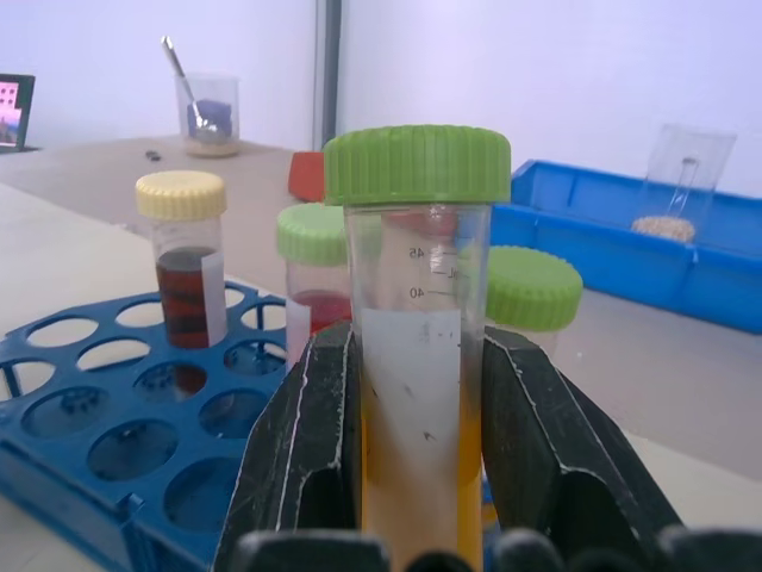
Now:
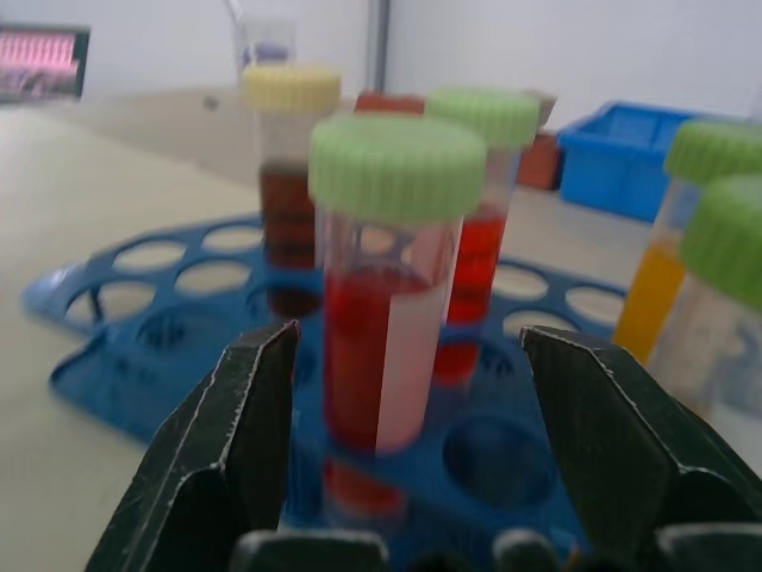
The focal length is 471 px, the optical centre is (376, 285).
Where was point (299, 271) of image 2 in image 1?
[196, 348]
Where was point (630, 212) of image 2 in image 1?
hidden
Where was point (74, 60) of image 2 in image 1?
[17, 109]
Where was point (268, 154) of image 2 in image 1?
[167, 248]
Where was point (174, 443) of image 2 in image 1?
on the gripper
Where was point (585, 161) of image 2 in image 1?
[491, 222]
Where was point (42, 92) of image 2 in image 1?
out of view
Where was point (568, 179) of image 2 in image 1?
hidden
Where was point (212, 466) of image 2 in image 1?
on the gripper
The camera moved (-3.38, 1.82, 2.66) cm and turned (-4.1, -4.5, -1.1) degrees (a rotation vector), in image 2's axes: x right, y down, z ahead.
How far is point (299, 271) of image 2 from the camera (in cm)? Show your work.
In image 1: (196, 348)
Lens distortion: small
With the camera's turn undone = (196, 348) rotated by (4.1, 4.5, 1.1) degrees = (237, 310)
Disparity in x = 237 − 299 = -62 px
Pixels from centre = 237 − 376 = -139 px
Depth = (focal length × move right − pixels from centre × move ahead) ÷ disparity = (471 × (-3.38) − (-139) × 2.66) ÷ (-62) = (-1591.98 − (-369.74)) ÷ (-62) = -1222.24 ÷ (-62) = 19.7 cm
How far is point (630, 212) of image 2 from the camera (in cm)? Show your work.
In image 1: hidden, so can't triangulate
Depth by eye ≈ 39.3 cm
